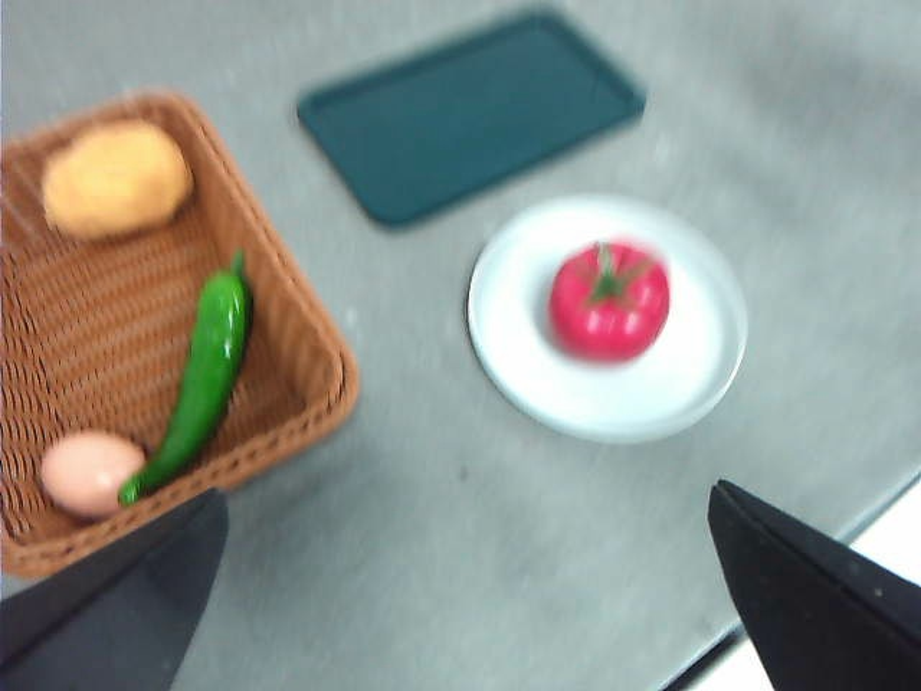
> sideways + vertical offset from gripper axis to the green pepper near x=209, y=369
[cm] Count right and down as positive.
(-16, 8)
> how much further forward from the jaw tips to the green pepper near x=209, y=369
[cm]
25
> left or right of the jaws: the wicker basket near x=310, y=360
left
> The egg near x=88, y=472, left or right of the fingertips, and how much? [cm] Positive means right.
-20
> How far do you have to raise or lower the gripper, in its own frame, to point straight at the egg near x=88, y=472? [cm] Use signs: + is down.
11
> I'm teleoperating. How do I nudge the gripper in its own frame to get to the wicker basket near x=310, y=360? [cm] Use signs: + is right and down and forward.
(-10, 7, 25)
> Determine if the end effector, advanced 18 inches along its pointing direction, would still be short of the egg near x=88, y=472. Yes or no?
No.
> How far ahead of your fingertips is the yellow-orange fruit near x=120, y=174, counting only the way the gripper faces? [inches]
13
